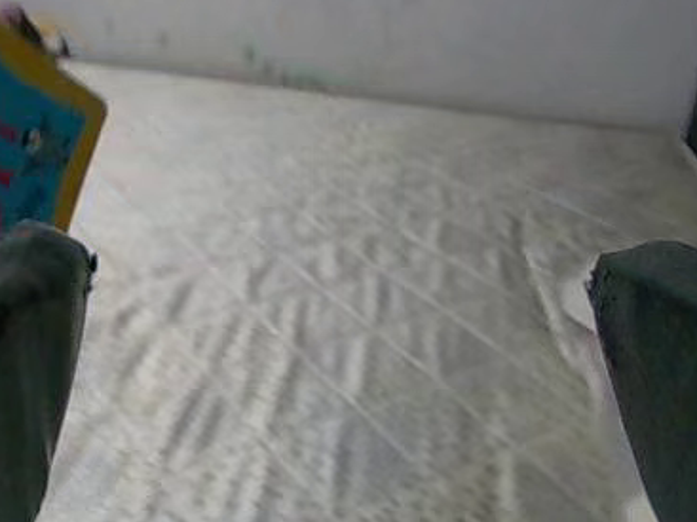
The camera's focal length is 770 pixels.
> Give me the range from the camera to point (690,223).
about 116.3 cm
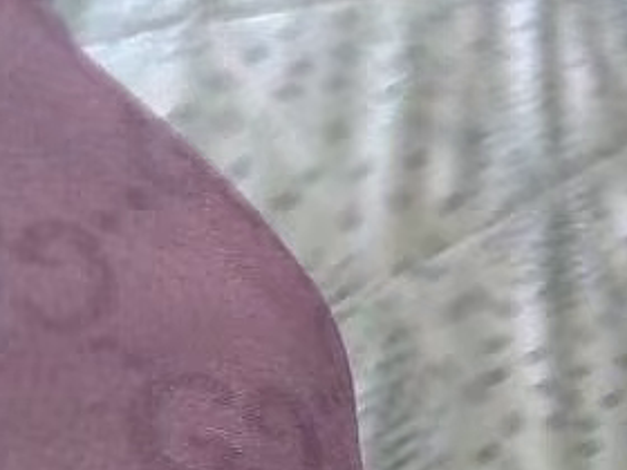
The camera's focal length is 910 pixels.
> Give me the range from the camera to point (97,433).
about 7.2 cm
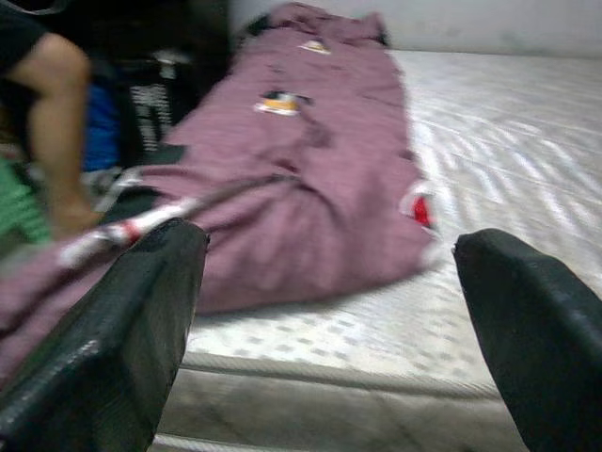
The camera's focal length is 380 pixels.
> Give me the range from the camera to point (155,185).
about 49.1 cm
